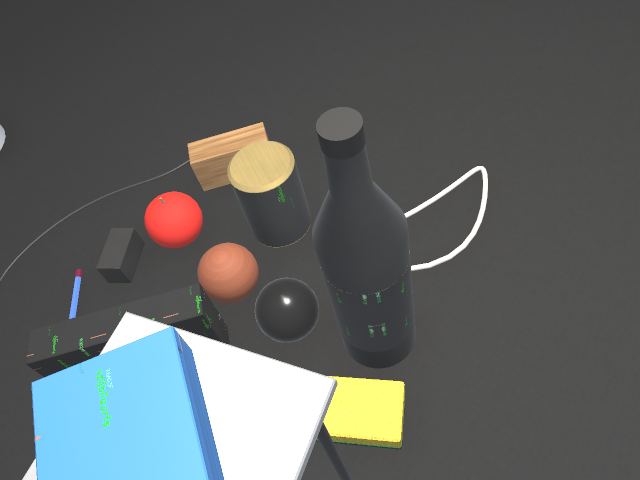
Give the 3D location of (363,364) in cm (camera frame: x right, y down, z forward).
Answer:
(4.4, 12.6, 59.5)

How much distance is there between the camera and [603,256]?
0.62 metres

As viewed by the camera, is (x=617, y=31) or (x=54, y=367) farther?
(x=617, y=31)

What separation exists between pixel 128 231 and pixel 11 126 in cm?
36.6

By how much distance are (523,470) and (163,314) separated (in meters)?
0.35

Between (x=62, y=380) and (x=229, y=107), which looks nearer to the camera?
(x=62, y=380)

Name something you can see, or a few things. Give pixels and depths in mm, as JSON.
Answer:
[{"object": "block", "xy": [120, 255], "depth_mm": 690}, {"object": "ball", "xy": [286, 310], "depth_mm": 577}]

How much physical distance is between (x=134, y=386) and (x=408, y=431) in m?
0.36

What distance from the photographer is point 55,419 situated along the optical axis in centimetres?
25.4

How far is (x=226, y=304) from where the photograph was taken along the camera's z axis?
666 millimetres

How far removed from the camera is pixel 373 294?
0.47 meters

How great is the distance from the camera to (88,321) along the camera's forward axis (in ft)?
1.86

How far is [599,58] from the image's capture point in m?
0.79

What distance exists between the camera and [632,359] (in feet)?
1.82

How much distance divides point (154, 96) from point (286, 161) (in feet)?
1.24

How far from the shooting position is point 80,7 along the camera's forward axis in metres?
1.09

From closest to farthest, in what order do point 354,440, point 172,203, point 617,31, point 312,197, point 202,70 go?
point 354,440, point 172,203, point 312,197, point 617,31, point 202,70

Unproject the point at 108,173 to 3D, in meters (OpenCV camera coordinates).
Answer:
(-0.294, -0.093, 0.821)
